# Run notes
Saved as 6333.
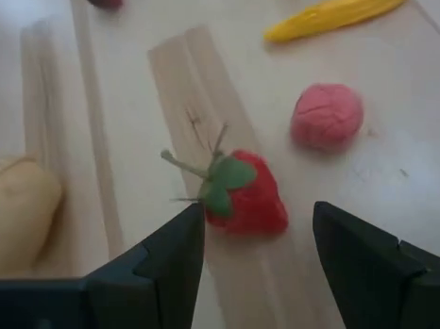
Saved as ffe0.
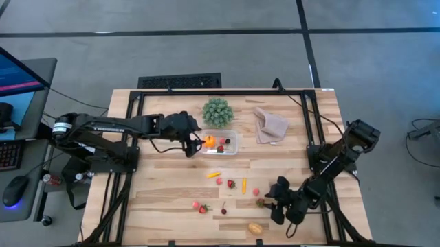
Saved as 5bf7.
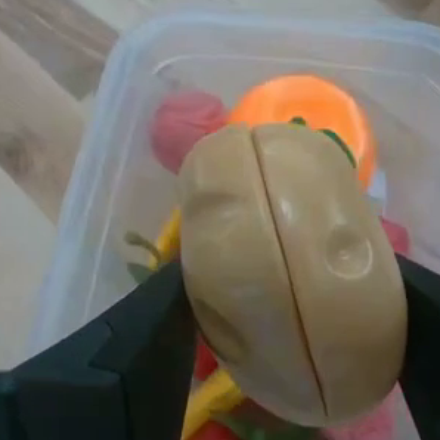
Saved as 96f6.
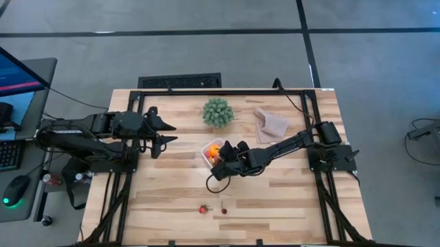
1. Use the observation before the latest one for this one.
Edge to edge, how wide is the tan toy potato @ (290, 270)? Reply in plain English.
Roughly 0.03 meters.
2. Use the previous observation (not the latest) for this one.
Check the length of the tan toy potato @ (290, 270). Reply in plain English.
It comes to about 0.05 meters.
